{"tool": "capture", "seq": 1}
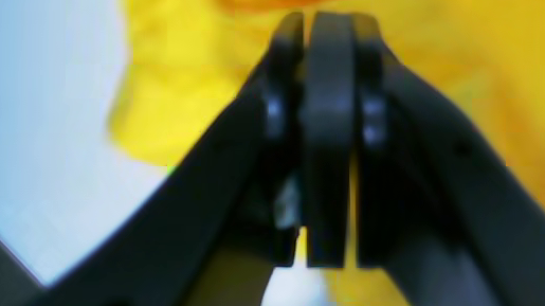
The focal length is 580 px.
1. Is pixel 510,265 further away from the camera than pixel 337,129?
No.
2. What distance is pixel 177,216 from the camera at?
I'd estimate 7.4cm.
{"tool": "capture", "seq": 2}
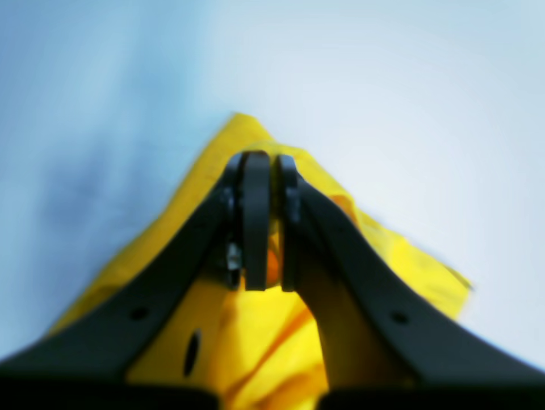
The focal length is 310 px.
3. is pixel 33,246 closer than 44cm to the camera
Yes.
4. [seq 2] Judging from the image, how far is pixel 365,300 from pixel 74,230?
Around 22.9cm, point to point.
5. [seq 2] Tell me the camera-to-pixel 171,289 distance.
6.4cm from the camera.
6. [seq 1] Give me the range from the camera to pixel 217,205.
Pixel 217,205 sits about 7.6cm away.
